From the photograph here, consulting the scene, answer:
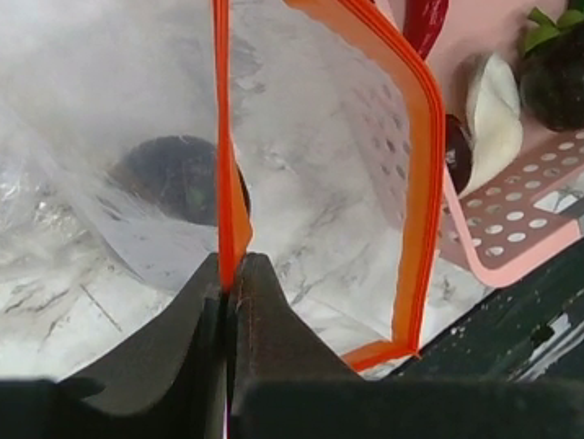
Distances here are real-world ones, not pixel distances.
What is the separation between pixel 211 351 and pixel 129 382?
0.050 feet

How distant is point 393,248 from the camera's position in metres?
0.377

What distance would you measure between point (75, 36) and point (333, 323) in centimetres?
20.6

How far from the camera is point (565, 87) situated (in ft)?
1.154

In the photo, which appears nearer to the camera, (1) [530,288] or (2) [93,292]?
(2) [93,292]

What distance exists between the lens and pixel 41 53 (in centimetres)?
28.1

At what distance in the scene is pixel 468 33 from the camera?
366 mm

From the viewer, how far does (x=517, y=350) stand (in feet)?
1.417

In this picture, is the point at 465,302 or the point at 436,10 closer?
the point at 436,10

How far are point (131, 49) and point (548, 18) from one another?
0.779 feet

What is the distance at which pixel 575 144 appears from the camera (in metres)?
0.385

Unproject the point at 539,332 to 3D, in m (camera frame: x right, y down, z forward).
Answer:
(0.165, 0.075, 0.436)

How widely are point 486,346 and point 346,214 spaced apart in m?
0.141

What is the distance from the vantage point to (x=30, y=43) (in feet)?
0.912

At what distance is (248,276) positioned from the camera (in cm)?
12.4

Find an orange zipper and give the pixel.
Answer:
(222,82)

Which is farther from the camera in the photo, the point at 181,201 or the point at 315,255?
the point at 315,255

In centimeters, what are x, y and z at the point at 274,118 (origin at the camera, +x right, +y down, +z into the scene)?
(-0.9, -5.3, 33.2)
